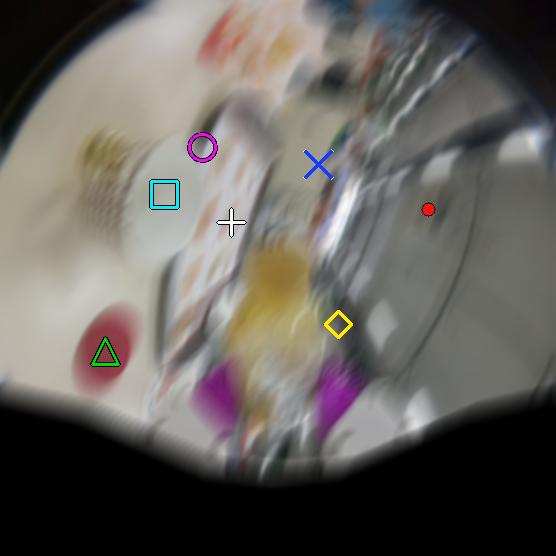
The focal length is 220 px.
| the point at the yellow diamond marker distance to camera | 7484 mm |
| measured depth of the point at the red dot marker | 3584 mm |
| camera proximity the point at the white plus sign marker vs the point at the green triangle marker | the point at the green triangle marker |
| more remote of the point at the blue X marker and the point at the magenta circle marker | the point at the blue X marker |
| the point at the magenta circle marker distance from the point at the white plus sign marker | 184 mm |
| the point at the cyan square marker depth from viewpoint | 118 mm |
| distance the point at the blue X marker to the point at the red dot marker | 4375 mm |
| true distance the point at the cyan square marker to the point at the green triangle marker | 161 mm |
